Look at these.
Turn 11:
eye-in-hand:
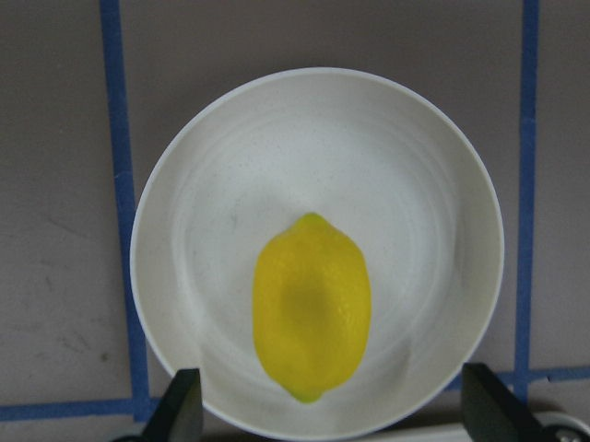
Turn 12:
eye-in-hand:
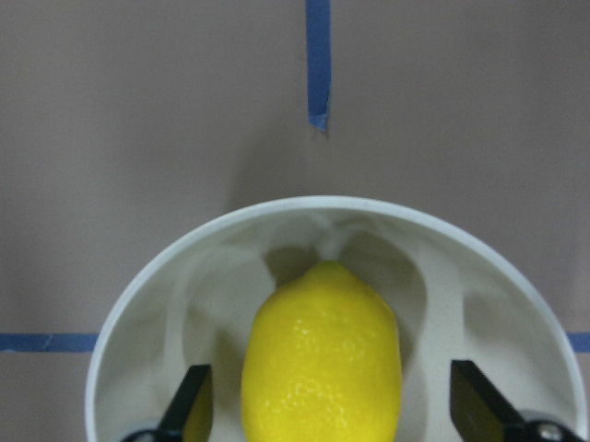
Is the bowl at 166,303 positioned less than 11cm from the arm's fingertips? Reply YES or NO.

YES

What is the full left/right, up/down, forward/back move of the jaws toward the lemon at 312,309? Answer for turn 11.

left: 0.5cm, then up: 1.5cm, then forward: 3.1cm

